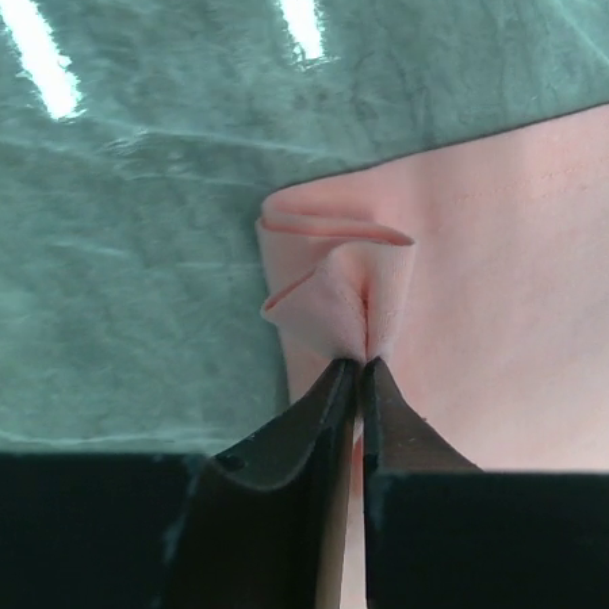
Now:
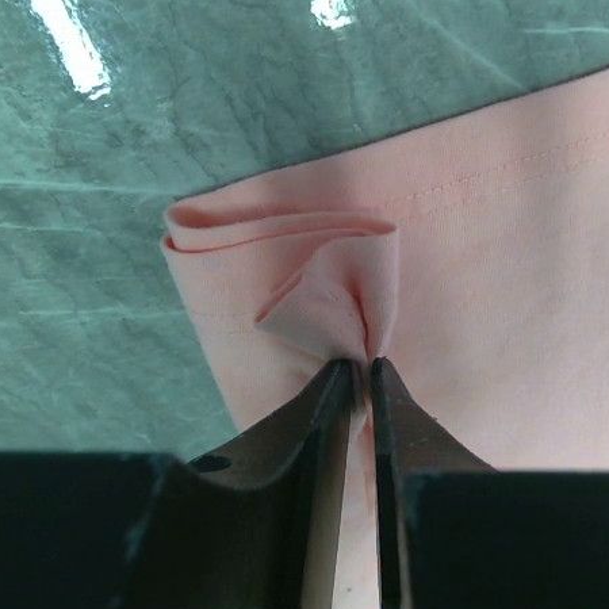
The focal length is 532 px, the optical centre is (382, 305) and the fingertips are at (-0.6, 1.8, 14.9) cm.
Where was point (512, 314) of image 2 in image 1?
[590, 295]
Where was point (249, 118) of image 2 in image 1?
[415, 92]
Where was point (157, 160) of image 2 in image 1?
[331, 124]
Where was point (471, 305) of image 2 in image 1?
[557, 286]
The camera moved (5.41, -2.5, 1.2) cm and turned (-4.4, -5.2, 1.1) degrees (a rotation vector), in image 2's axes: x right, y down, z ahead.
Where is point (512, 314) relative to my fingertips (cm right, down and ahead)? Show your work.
In image 1: (590, 295)
Lens distortion: small
Without the rotation = (590, 295) rotated by (4.4, 5.2, -1.1) degrees = (648, 248)
Parallax in x = 648 - 512 = 136 px
Pixels from centre = 648 - 382 = 266 px
Depth = (focal length * move right - pixels from centre * move ahead) / parallax = (532 * 5.41 - 266 * 1.2) / 136 = (2878.12 - 319.2) / 136 = 2558.92 / 136 = 18.8 cm
Right of the camera = (x - centre x) * depth / focal length = (512 - 382) * 18.8 / 532 = 4.6 cm
Down from the camera = (y - centre y) * depth / focal length = (314 - 305) * 18.8 / 532 = 0.3 cm
From the fingertips = (right, down, depth) - fingertips = (4.6, 0.3, 18.8) - (-0.6, 1.8, 14.9) = (5.2, -1.5, 3.9) cm
Between the fingers? no
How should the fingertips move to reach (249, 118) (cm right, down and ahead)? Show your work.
In image 1: (415, 92)
Lens distortion: small
Without the rotation = (415, 92) rotated by (4.4, 5.2, -1.1) degrees = (461, 40)
Parallax in x = 461 - 249 = 212 px
Pixels from centre = 461 - 382 = 79 px
Depth = (focal length * move right - pixels from centre * move ahead) / parallax = (532 * 5.41 - 79 * 1.2) / 212 = (2878.12 - 94.8) / 212 = 2783.32 / 212 = 13.1 cm
Right of the camera = (x - centre x) * depth / focal length = (249 - 382) * 13.1 / 532 = -3.3 cm
Down from the camera = (y - centre y) * depth / focal length = (118 - 305) * 13.1 / 532 = -4.6 cm
From the fingertips = (right, down, depth) - fingertips = (-3.3, -4.6, 13.1) - (-0.6, 1.8, 14.9) = (-2.7, -6.4, -1.8) cm
Between the fingers? no
